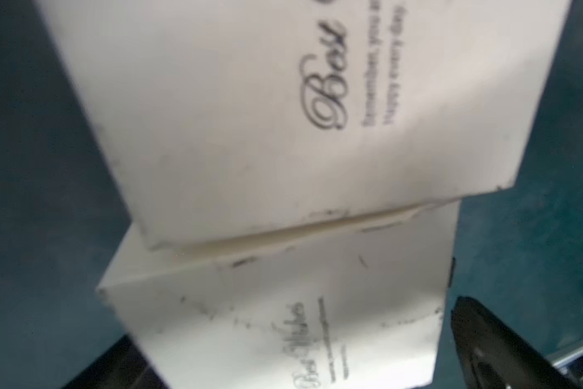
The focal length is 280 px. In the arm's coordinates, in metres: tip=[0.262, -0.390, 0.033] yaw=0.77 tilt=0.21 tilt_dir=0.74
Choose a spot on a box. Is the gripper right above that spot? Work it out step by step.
Box: pixel (364, 22)
Where the gripper would land: (315, 275)
Offset right in the picture ≈ 0.003 m
Offset up in the picture ≈ 0.086 m
Picture right, in the arm's axes = (cos(yaw), sin(yaw)) = (cos(0.77), sin(0.77)) = (0.718, 0.696)
Picture up, in the arm's axes = (-sin(yaw), cos(yaw)) = (-0.696, 0.718)
Move = offset right × picture right + offset up × picture up = 0.003 × (0.718, 0.696) + 0.086 × (-0.696, 0.718) = (-0.058, 0.064) m
Goal = tip + move = (0.262, -0.390) + (-0.058, 0.064) = (0.204, -0.326) m
Distance to move = √((-0.058)² + 0.064²) = 0.086 m
Lined up (within 0.02 m)? 0.086 ≥ 0.02, so no
